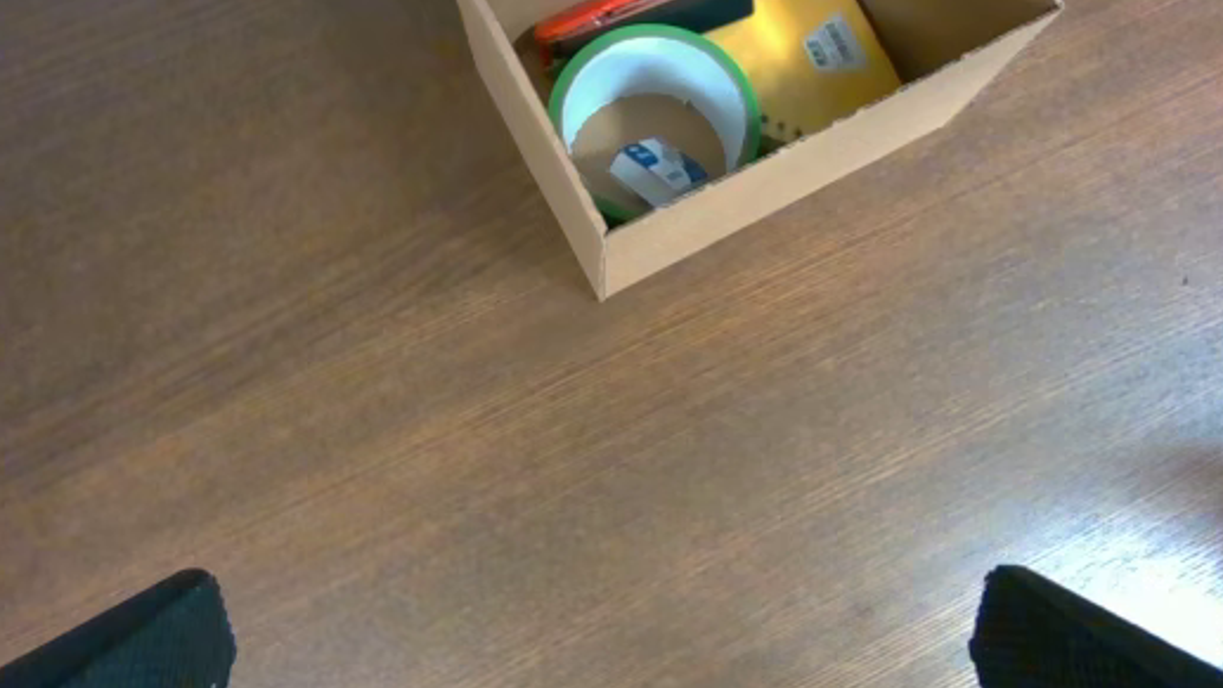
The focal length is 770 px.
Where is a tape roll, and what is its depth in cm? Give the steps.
Position in the image: (644, 60)
Opposite edges: (559, 80), (759, 107)
Size in pixels = sqrt((759 - 559)^2 + (107 - 80)^2) = 202 px
True size ≈ 8.5 cm
Distance = focal length * true size / size in pixels = 770 * 8.5 / 202 = 32.4 cm
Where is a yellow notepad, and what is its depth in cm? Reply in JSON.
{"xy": [807, 50], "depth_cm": 36.0}
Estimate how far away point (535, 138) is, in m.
0.293
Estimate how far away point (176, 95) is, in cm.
37.5
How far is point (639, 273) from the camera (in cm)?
34.8
